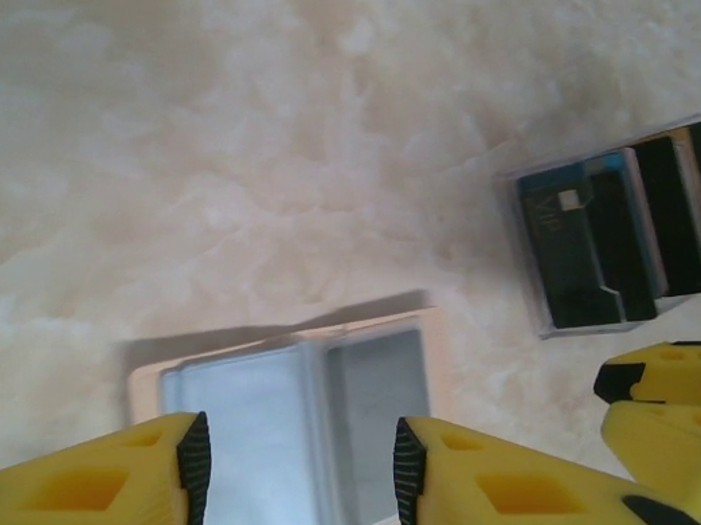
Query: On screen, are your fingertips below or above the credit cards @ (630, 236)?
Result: In the photo, the fingertips are below the credit cards @ (630, 236).
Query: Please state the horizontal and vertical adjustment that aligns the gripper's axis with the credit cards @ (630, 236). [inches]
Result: It's 6.9 inches to the right and 1.8 inches down.
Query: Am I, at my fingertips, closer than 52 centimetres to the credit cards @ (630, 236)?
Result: Yes
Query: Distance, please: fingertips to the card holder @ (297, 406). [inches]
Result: Close to 5.6 inches.
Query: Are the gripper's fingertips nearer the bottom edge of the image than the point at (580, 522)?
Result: No.
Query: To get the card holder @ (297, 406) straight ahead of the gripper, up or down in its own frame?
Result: In the end effector's frame, pointing straight at the card holder @ (297, 406) requires the gripper to move down.
